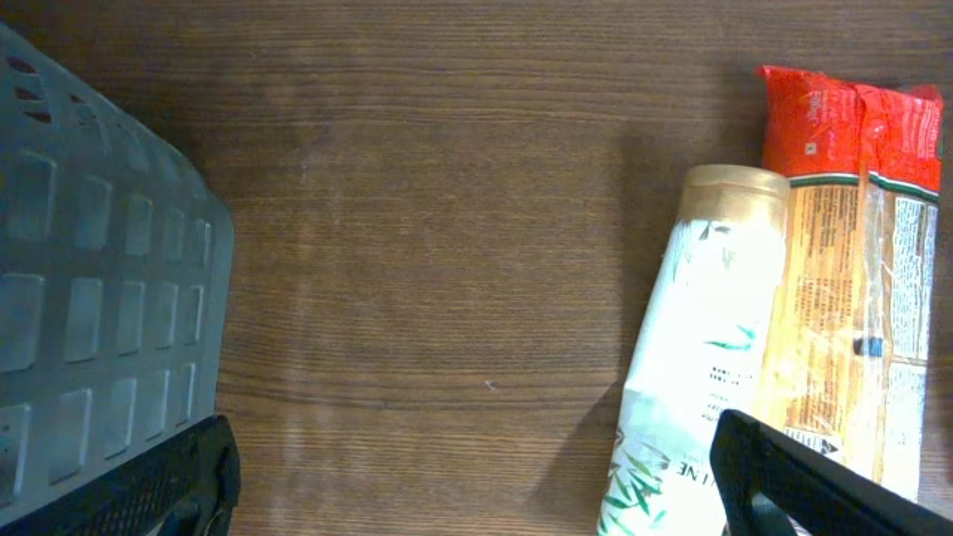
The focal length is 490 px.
the grey basket @ (x=116, y=233) left or right of hand:
left
the orange-ended cracker pack @ (x=852, y=136) distance (gripper tips):
24.4 centimeters
the grey basket @ (x=116, y=233) z-depth:
16.9 centimeters
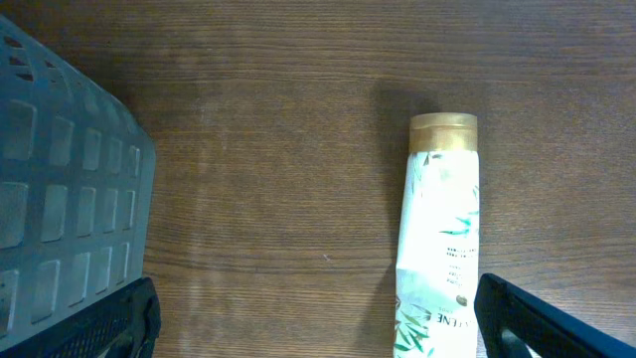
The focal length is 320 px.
the tube @ (x=438, y=249) left or right of hand:
right
the grey basket @ (x=78, y=149) distance (gripper tips):
15.5 centimeters
the tube @ (x=438, y=249) z-depth:
23.9 centimeters
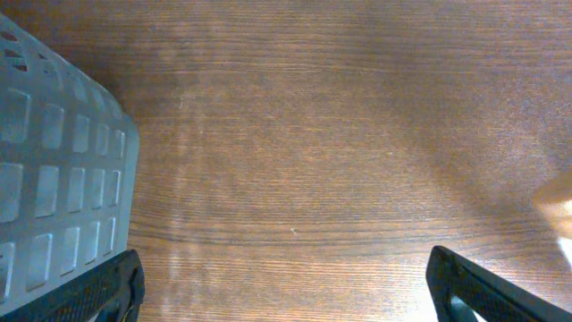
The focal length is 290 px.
the grey basket @ (x=70, y=137) left or right of hand:
left
the grey basket @ (x=70, y=137) z-depth:
17.0 centimeters
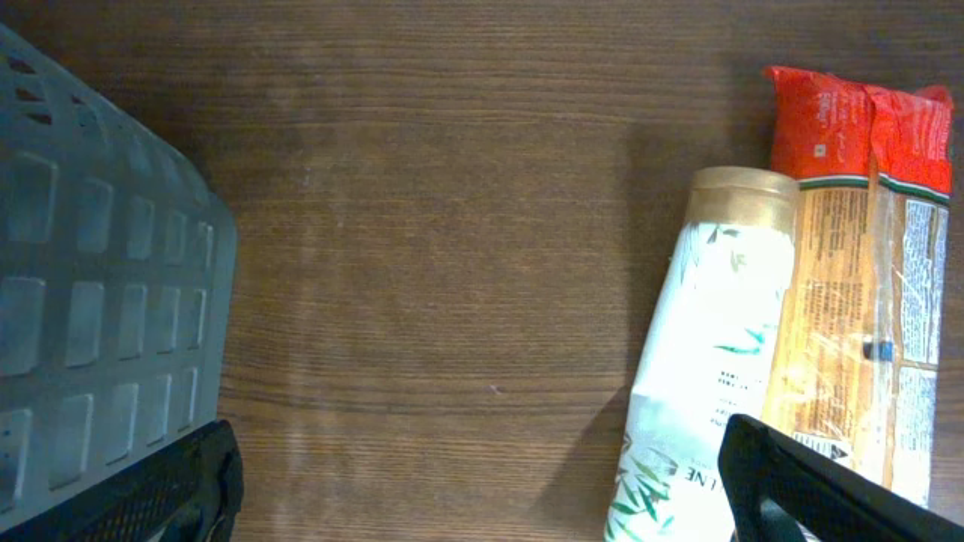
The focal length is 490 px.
the grey basket @ (x=118, y=238) left or right of hand:
left
the grey basket @ (x=118, y=238) z-depth:
16.9 centimeters
